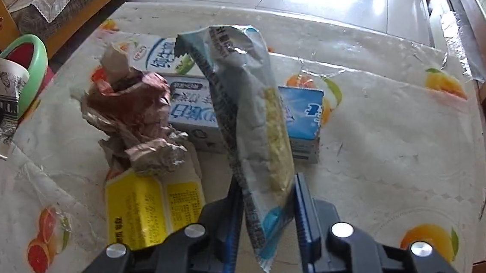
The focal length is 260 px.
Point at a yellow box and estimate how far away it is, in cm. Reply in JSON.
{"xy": [151, 206], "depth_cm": 14.2}
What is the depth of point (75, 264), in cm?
14.9
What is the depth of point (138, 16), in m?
0.35
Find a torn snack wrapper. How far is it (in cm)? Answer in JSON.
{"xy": [247, 120], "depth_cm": 9.3}
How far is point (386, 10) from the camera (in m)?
1.10
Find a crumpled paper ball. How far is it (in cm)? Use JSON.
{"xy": [134, 112], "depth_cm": 15.4}
